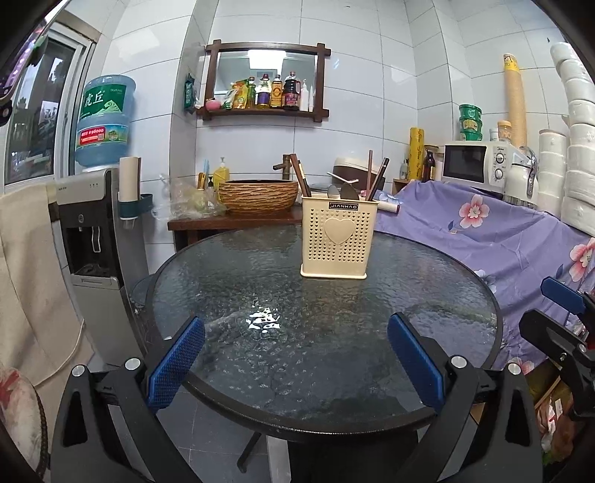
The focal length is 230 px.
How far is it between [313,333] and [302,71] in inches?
57.99

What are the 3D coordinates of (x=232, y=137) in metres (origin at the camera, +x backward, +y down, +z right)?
(-1.192, -0.662, -0.378)

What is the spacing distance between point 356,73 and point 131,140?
1385mm

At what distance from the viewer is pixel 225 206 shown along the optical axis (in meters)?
0.974

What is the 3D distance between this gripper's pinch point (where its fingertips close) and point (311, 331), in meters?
0.183

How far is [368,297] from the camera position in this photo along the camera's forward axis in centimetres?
38.3

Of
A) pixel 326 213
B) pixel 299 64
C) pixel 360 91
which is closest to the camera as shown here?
pixel 326 213

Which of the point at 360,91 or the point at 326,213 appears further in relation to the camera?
the point at 360,91

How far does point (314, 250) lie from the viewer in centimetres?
43.1

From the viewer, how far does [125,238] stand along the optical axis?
2.422 ft

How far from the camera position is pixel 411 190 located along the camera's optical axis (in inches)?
46.33

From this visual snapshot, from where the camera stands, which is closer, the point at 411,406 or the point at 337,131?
the point at 411,406

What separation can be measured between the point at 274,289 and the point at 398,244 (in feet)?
1.556

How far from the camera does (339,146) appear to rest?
1.305m

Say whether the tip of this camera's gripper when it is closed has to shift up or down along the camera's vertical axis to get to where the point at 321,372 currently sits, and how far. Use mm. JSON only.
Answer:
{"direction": "down", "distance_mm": 100}

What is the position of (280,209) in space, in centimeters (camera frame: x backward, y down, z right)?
(-101.1, -18.1, -7.2)

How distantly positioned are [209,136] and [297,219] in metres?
0.789

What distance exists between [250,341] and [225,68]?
150.3 centimetres

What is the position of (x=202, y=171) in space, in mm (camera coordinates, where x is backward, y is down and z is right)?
(-1225, -468, -568)

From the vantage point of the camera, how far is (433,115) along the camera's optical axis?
112.2 centimetres

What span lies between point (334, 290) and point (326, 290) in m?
0.014

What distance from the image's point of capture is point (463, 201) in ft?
2.708

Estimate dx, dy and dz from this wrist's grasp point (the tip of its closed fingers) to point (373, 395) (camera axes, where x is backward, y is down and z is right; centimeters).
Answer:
(-5.9, 11.4, 7.9)

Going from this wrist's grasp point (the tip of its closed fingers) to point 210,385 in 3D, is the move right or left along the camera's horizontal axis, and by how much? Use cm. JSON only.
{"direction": "left", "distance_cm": 9.0}

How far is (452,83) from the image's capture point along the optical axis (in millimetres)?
873

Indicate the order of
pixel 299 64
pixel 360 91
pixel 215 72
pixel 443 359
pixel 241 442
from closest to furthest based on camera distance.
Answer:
pixel 443 359, pixel 241 442, pixel 215 72, pixel 299 64, pixel 360 91

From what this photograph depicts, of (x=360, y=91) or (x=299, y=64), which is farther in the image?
(x=360, y=91)
